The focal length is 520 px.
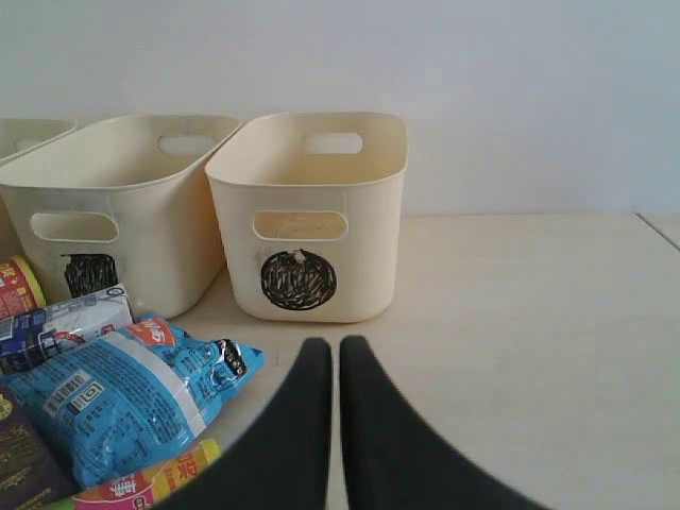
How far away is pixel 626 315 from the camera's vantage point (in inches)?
19.21

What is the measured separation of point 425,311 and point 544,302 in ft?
0.383

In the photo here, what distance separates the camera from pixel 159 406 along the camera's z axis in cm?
33.4

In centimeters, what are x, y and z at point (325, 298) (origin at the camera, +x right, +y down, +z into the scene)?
(-1.1, 5.9, 47.0)

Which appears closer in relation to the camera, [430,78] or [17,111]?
[430,78]

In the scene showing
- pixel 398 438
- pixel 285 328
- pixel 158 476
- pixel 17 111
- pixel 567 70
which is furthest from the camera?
pixel 17 111

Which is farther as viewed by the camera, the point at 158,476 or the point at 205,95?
the point at 205,95

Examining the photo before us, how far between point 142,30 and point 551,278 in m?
0.526

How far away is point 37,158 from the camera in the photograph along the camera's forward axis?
1.685 ft

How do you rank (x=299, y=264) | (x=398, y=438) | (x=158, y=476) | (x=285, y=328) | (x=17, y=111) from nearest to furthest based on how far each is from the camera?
(x=398, y=438) → (x=158, y=476) → (x=299, y=264) → (x=285, y=328) → (x=17, y=111)

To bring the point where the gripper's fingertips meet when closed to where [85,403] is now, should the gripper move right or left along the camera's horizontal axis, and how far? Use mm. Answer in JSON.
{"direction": "left", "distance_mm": 160}

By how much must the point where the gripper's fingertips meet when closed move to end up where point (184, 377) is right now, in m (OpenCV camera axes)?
(-0.102, 0.065, 0.231)

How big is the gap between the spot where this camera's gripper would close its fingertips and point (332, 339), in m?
0.355

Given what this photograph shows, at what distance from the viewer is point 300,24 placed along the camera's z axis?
58.8 cm

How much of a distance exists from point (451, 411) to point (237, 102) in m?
0.432

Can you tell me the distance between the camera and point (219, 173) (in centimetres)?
47.0

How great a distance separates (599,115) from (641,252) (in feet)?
0.545

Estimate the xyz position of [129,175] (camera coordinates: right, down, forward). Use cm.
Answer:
(-25.8, -7.0, 64.8)

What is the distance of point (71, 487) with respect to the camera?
12.19 inches

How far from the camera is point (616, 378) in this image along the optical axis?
16.31 inches

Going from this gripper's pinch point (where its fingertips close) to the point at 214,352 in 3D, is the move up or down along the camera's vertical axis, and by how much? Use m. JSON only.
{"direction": "down", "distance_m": 0.054}

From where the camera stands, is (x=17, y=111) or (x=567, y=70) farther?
(x=17, y=111)

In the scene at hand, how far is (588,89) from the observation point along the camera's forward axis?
0.608 metres

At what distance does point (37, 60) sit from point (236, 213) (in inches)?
14.81

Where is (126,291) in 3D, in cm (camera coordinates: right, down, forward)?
(-19.1, 5.3, 47.6)

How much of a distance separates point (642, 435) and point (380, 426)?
366 mm

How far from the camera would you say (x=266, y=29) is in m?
0.591
